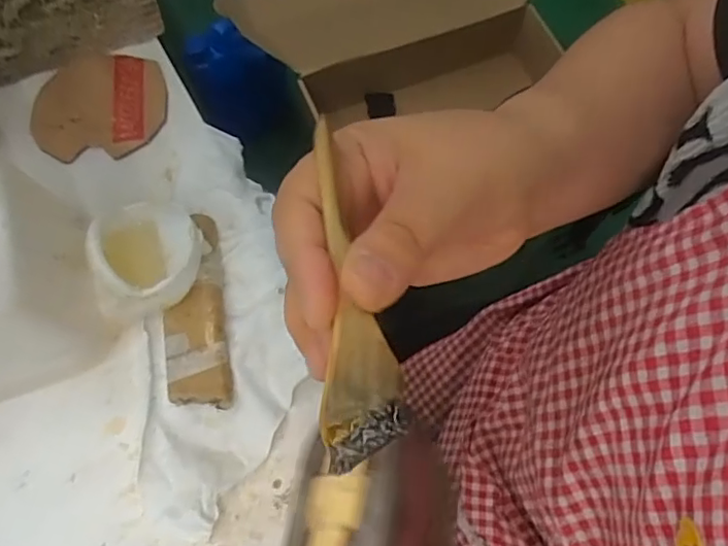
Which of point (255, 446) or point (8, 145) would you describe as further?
point (8, 145)

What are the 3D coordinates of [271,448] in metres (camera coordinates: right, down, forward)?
(-0.061, 0.116, 0.399)

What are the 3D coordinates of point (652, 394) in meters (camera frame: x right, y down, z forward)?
(0.121, 0.051, 0.254)

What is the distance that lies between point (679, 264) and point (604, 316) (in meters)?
0.05

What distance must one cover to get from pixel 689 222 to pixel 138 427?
348mm

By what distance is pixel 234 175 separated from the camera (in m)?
0.48

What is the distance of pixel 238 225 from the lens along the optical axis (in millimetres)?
463

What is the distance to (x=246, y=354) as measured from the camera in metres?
0.42

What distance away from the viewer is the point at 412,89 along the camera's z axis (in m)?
0.82

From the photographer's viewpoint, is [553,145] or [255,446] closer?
[553,145]

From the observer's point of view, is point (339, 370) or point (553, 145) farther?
point (553, 145)

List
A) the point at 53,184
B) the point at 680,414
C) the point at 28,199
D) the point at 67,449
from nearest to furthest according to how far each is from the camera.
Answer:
1. the point at 680,414
2. the point at 28,199
3. the point at 67,449
4. the point at 53,184

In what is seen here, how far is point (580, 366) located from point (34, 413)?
0.36 metres

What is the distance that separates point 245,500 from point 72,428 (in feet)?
0.43

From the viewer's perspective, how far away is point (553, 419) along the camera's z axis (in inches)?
12.69

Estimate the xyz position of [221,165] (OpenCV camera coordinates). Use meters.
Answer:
(-0.113, -0.085, 0.479)

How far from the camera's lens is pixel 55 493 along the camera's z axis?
0.39 m

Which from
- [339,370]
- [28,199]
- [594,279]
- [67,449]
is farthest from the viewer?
[67,449]

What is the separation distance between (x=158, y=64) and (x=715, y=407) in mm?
483

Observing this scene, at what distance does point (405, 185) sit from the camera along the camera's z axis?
0.681ft

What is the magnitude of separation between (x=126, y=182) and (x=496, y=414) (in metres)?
0.33

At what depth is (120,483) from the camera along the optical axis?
394 mm

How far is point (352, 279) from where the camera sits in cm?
18.1
